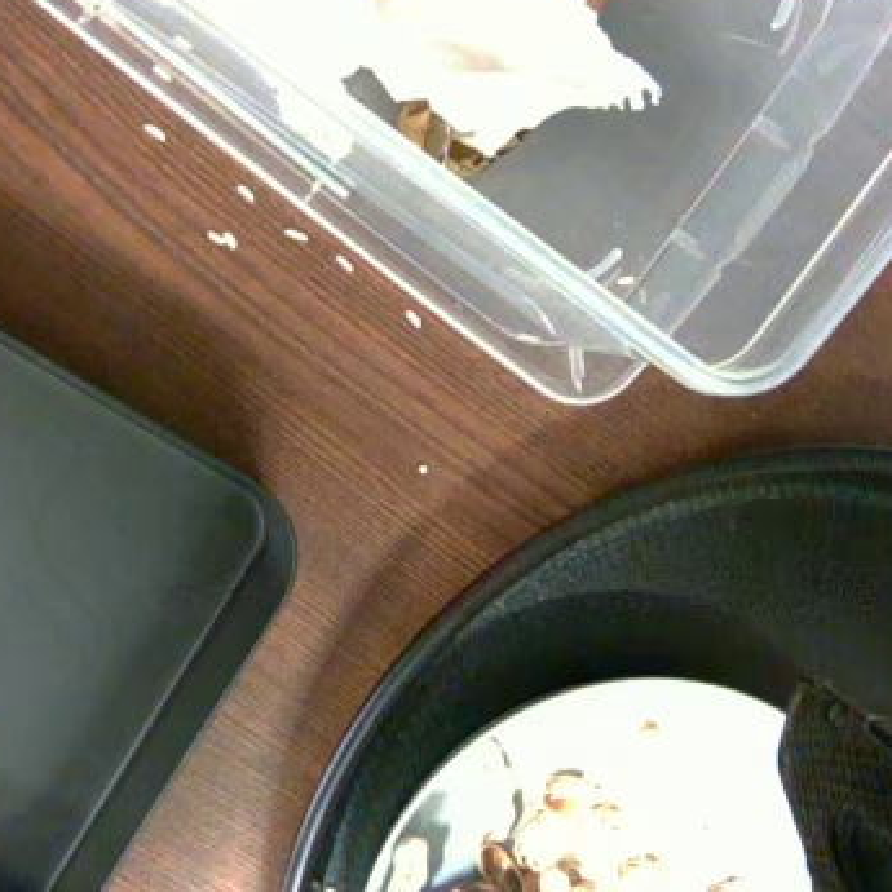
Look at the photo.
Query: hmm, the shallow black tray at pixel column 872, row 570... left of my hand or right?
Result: right
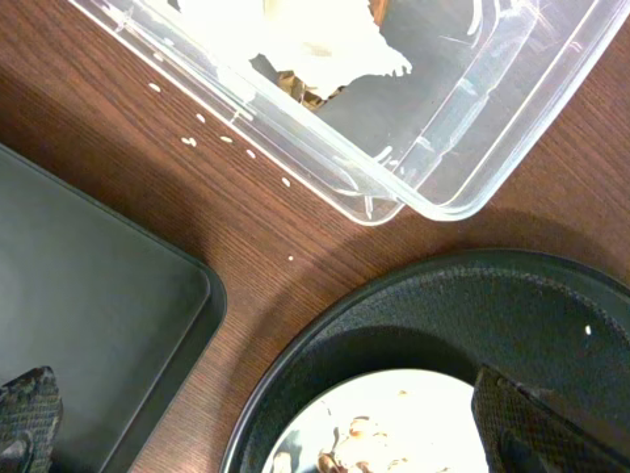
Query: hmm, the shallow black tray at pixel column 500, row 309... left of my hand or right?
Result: right
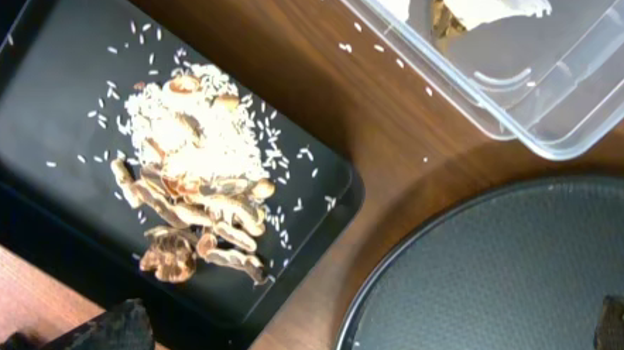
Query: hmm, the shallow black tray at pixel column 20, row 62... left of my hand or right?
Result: left
